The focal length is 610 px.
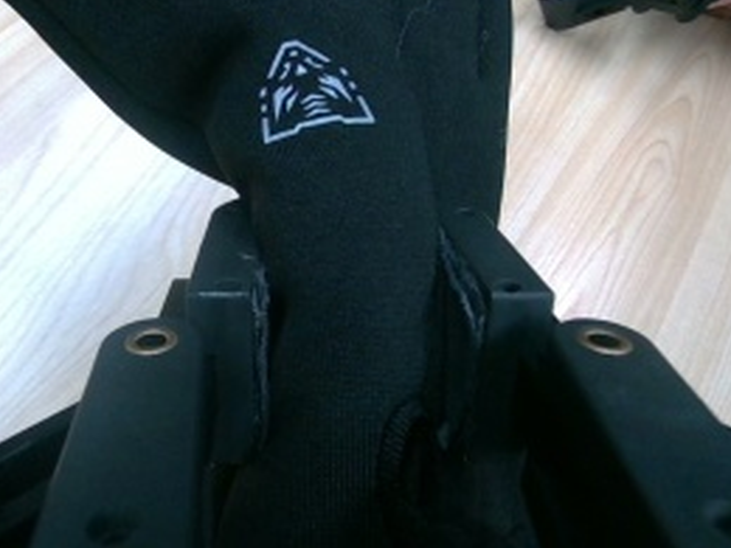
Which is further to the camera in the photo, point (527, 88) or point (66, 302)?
point (527, 88)

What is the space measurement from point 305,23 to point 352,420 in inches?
2.45

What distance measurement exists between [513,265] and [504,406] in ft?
0.06

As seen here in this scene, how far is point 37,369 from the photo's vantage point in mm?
221

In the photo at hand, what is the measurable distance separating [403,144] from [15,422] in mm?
193

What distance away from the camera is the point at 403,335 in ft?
0.29

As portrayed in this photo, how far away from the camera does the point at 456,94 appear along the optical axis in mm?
117

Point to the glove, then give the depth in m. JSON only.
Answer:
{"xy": [341, 203], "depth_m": 0.090}

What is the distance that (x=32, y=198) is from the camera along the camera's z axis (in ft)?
0.79

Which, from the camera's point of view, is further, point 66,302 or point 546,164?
point 546,164

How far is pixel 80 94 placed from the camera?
0.860 ft

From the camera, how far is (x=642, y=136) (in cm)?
34.0

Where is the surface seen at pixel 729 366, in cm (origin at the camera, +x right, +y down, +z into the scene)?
(16.9, 4.3, 30.3)

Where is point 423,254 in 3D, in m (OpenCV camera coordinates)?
(0.008, -0.003, 0.092)

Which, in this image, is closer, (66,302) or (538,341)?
(538,341)

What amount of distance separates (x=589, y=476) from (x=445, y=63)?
0.256ft

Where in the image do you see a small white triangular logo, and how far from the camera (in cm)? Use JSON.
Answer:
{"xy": [313, 94], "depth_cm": 9.4}

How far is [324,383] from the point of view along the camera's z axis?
3.37 inches

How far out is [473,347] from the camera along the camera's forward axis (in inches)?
3.34
